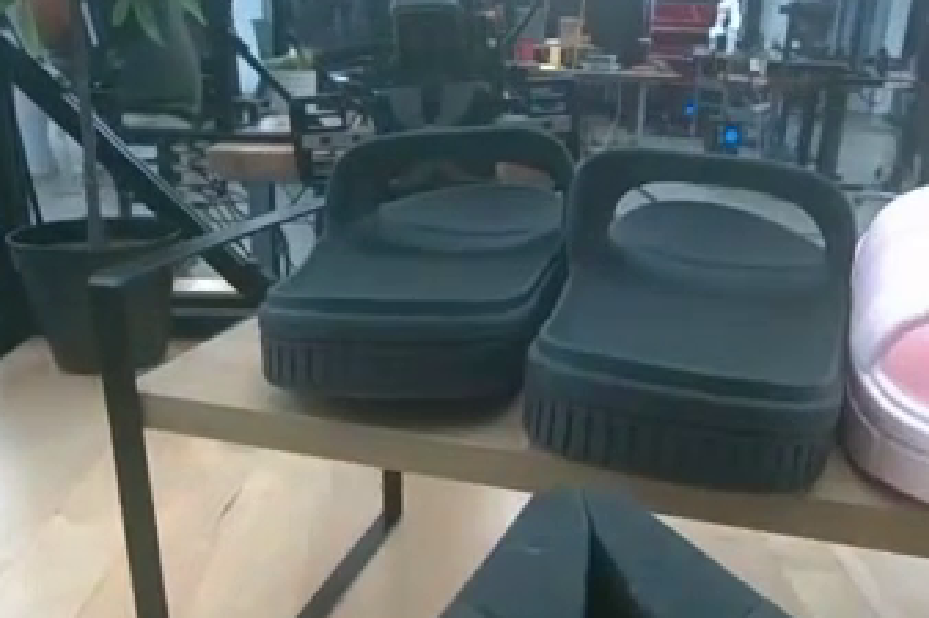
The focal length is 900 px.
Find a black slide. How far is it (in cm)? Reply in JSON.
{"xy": [685, 374], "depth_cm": 19.9}
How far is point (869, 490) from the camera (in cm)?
21.1
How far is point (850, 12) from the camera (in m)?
3.458
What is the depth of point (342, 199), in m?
0.349
